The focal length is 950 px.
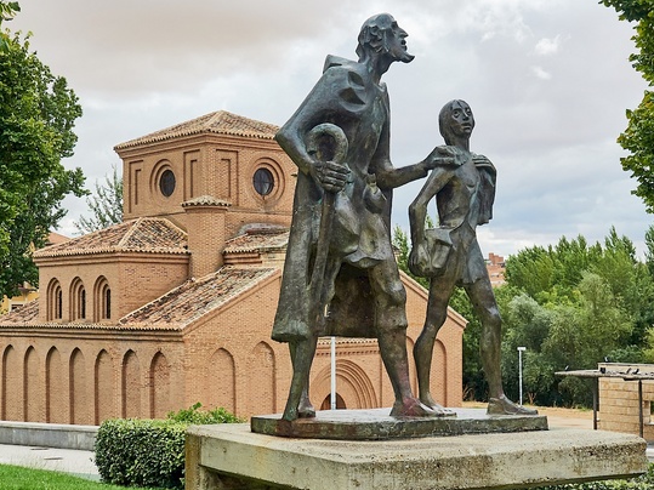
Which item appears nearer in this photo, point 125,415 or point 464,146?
point 464,146

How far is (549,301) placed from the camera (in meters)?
55.0

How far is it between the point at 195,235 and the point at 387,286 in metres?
26.1

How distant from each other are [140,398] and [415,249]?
2348 centimetres

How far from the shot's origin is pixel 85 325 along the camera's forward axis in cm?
3076

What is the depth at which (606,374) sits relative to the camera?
25.7m

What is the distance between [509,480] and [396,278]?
1415 millimetres

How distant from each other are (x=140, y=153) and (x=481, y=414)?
32.3m

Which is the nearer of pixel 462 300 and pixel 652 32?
pixel 652 32

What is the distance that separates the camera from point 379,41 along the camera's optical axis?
19.9 ft

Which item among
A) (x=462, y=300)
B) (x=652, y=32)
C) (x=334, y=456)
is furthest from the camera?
(x=462, y=300)

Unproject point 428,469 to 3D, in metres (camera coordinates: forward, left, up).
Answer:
(4.91, -0.52, -1.16)

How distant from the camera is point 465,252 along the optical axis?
6278mm

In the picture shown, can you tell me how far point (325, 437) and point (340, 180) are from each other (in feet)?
4.92

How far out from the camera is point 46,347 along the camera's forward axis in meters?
32.7

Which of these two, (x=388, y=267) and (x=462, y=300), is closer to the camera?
(x=388, y=267)

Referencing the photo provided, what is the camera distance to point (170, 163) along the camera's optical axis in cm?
3588

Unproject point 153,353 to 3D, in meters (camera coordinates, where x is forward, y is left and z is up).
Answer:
(27.90, 5.10, -3.19)

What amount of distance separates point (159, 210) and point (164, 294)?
5.88 meters

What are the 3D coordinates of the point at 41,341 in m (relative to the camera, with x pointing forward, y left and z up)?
(32.96, 9.93, -3.36)

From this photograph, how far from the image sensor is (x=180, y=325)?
89.0 ft

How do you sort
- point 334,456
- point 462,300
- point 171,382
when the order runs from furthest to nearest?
point 462,300, point 171,382, point 334,456

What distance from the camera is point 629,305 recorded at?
167 ft
